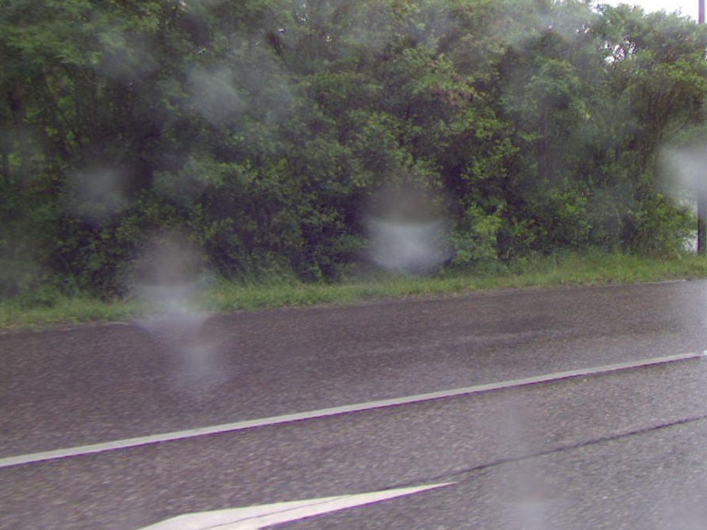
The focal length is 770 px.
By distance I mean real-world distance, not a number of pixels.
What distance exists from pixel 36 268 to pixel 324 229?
14.2 feet

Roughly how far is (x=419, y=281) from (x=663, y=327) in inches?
151

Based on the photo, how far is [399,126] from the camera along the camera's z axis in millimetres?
12511

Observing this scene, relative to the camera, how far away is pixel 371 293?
35.0ft

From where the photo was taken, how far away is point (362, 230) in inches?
478

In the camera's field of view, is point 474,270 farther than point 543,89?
No

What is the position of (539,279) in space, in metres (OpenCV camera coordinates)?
(2.85, 0.19, 12.08)

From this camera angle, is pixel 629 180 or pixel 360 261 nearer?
pixel 360 261

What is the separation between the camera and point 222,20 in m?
12.0

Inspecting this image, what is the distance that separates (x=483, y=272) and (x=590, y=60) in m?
6.17

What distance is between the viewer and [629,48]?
47.8ft

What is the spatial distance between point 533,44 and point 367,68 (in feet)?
11.5

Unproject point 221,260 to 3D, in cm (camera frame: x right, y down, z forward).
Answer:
(-194, -7, 1137)

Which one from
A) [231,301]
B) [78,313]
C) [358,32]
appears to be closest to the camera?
[78,313]

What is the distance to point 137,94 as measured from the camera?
10.2m

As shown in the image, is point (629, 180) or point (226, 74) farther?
point (629, 180)

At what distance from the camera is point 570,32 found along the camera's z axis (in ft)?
44.0

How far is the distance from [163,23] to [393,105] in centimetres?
499

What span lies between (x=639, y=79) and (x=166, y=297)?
33.5 feet

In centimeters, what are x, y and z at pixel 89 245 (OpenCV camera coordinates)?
(-419, -30, 1214)

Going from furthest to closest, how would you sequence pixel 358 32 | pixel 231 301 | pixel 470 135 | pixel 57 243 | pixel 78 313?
pixel 470 135 > pixel 358 32 > pixel 57 243 > pixel 231 301 > pixel 78 313

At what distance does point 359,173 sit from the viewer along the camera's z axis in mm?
12337

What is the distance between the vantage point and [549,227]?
1566cm
